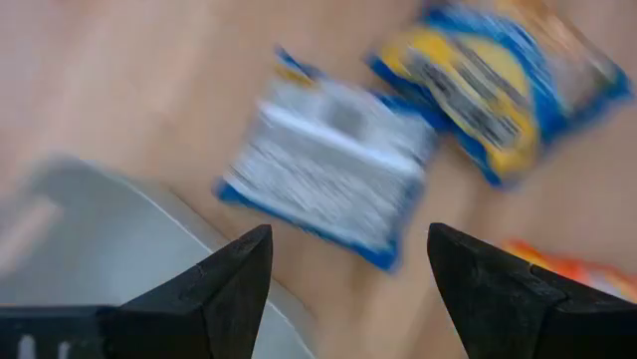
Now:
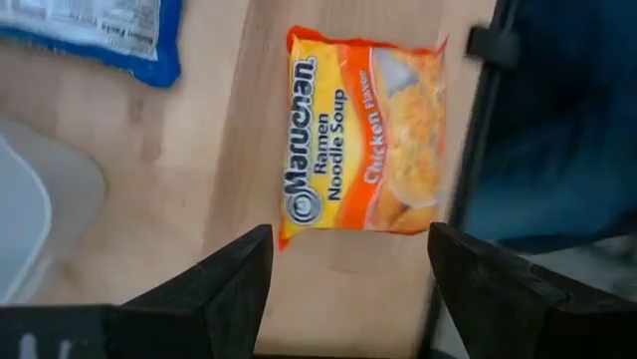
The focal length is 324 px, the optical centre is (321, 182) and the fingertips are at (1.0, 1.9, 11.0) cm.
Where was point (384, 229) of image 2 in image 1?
out of view
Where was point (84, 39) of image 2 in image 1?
[340, 231]
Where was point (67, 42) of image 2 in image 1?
[327, 232]
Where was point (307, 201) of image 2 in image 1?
out of view
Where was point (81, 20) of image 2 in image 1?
[339, 220]
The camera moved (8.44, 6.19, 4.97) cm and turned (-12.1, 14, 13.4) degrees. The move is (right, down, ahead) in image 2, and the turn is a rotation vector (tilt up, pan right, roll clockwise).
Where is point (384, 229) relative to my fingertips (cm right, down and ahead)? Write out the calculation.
Match in image 1: out of view, so can't triangulate
Estimated depth ≈ 21.0 cm
Right of the camera = (x - centre x) * depth / focal length = (384 - 321) * 21.0 / 324 = 4.1 cm
Down from the camera = (y - centre y) * depth / focal length = (229 - 182) * 21.0 / 324 = 3.0 cm
From the fingertips = (right, down, depth) - fingertips = (4.1, 3.0, 21.0) - (1.0, 1.9, 11.0) = (3.1, 1.1, 10.0) cm
Between the fingers? no
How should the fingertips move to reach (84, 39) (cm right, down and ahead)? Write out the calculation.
Match in image 1: (340, 231)
Lens distortion: small
Corrected for the turn = (340, 231) rotated by (12.1, -14, -13.4) degrees = (264, 166)
Parallax in x = 264 - 84 = 180 px
Pixels from centre = 264 - 321 = -57 px
Depth = (focal length * move right - pixels from centre * move ahead) / parallax = (324 * 8.44 - (-57) * 4.97) / 180 = (2734.56 - (-283.29)) / 180 = 3017.85 / 180 = 16.8 cm
Right of the camera ≈ -12.5 cm
Down from the camera ≈ -7.5 cm
From the fingertips = (right, down, depth) - fingertips = (-12.5, -7.5, 16.8) - (1.0, 1.9, 11.0) = (-13.5, -9.4, 5.8) cm
Between the fingers? no
